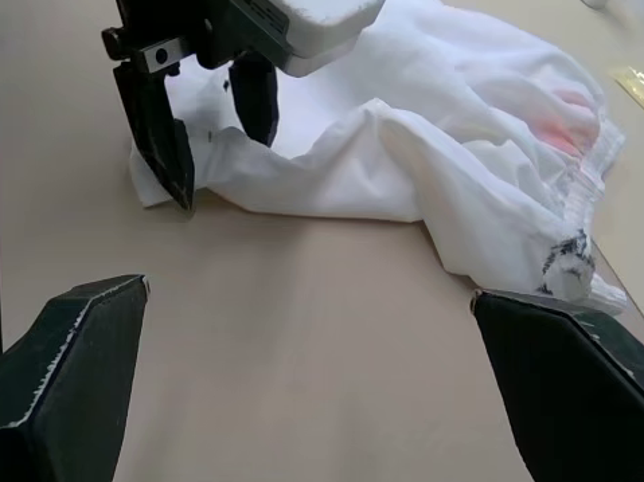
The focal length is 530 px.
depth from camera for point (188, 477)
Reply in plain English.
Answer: Roughly 0.184 m from the viewpoint.
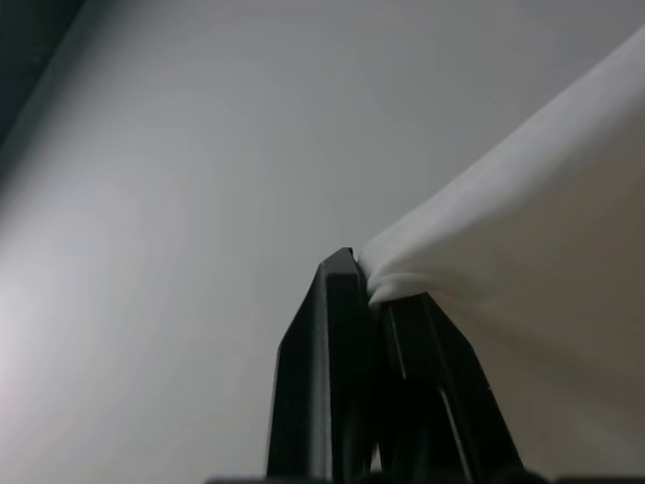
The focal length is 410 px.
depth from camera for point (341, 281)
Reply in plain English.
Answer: Roughly 0.074 m from the viewpoint.
